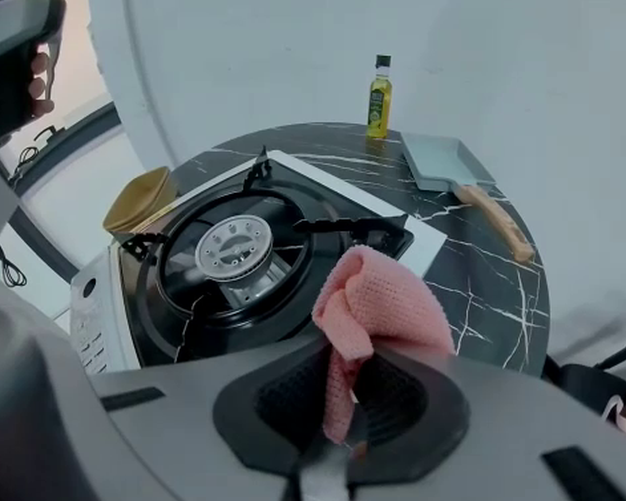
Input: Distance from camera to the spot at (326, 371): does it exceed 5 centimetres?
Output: Yes
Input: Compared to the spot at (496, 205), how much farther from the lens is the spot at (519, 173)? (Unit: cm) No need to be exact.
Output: I'd say 21 centimetres.
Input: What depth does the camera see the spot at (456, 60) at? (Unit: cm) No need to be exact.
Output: That's 38 centimetres.
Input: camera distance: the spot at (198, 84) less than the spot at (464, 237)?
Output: No
